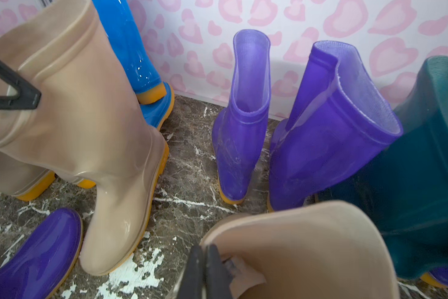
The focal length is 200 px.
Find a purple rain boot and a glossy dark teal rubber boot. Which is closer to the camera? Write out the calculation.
Purple rain boot: at (238, 134), depth ≈ 22.8 cm
Glossy dark teal rubber boot: at (423, 190), depth ≈ 18.5 cm
Compare the depths: 18.5 < 22.8
Closer: glossy dark teal rubber boot
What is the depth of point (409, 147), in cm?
20.9
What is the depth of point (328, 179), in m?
0.26
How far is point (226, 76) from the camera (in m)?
0.58
